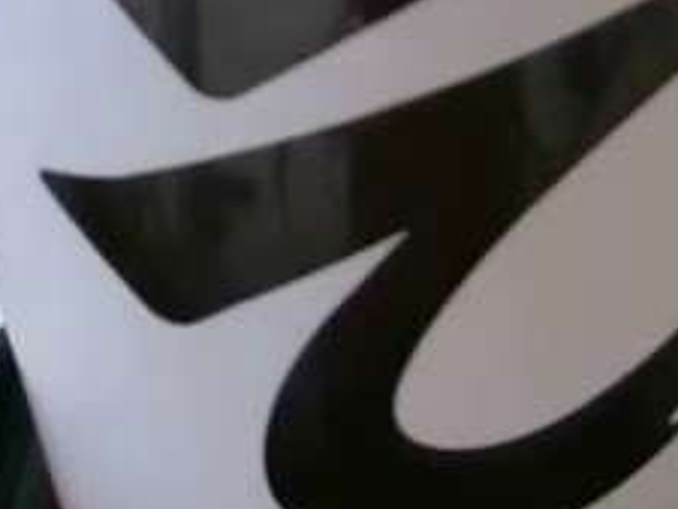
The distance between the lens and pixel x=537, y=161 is 0.052 m.
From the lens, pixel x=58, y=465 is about 0.076 m away.
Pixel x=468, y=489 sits 0.063 m from the camera.
